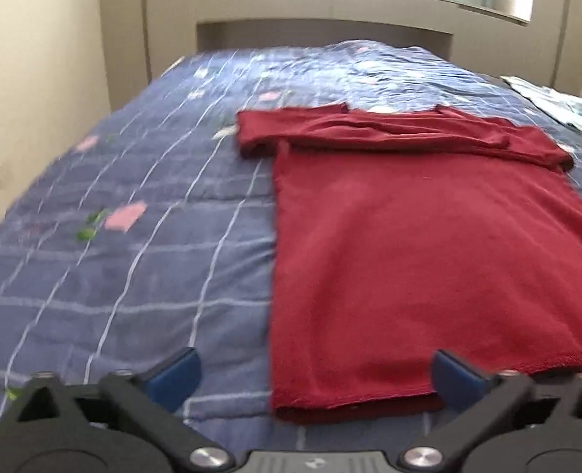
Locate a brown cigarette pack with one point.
not in the image
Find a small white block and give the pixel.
not in the image
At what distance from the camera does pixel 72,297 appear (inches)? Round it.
10 in
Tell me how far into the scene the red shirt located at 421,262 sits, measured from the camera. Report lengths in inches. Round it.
11 in
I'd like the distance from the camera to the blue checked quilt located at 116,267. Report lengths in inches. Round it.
11 in
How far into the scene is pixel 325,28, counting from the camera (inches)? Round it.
69 in
